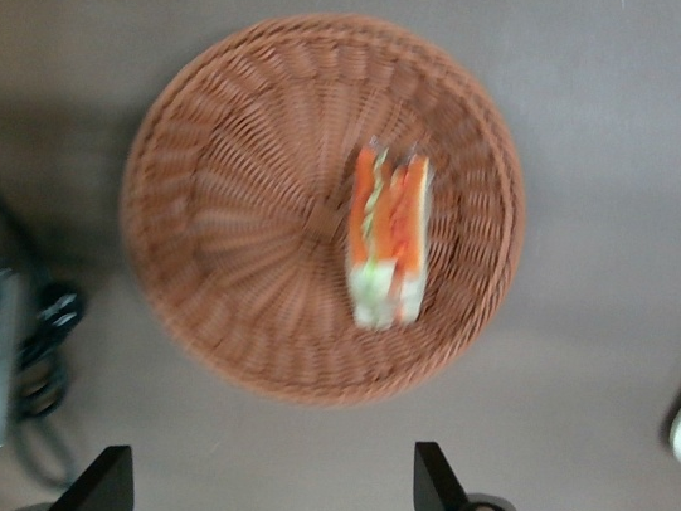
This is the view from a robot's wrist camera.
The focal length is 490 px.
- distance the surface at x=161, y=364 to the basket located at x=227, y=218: 16.0 cm.
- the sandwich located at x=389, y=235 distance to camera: 32.3 cm.
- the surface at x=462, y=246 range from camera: 39.7 cm.
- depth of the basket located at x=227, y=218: 39.7 cm.
